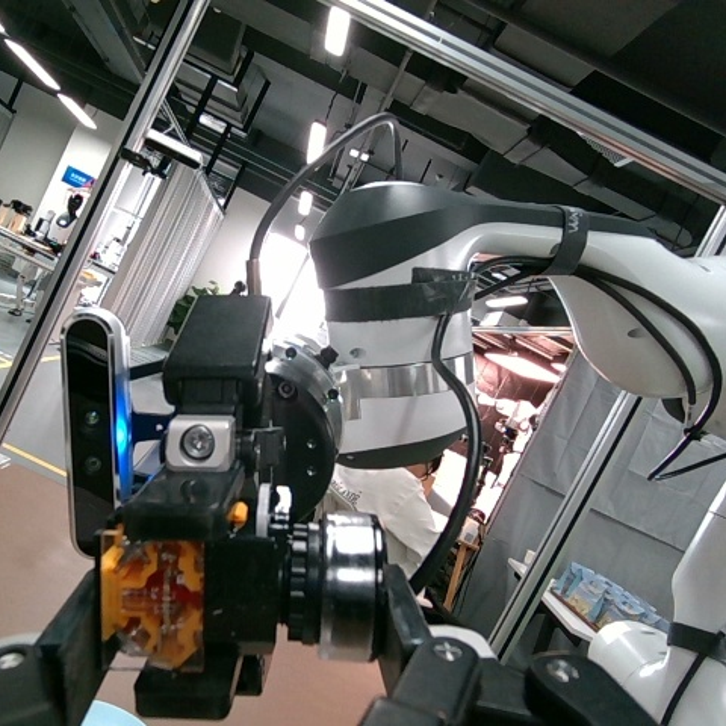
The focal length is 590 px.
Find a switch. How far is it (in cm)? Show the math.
Location: (153, 601)
Edge pixels: (152, 542), (152, 661)
Size in pixels = 661 - 542 = 119 px
Physical size: about 2.7 cm
Distance = focal length * physical size / size in pixels = 590 * 2.7 / 119 = 13.4 cm
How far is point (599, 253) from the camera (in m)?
0.393
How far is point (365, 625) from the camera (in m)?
0.134
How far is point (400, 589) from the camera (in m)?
0.140
